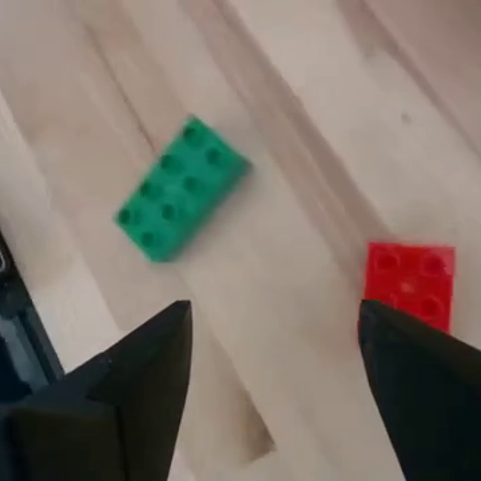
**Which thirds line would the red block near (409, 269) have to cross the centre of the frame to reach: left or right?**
left

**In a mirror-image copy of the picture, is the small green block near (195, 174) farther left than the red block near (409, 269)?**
no

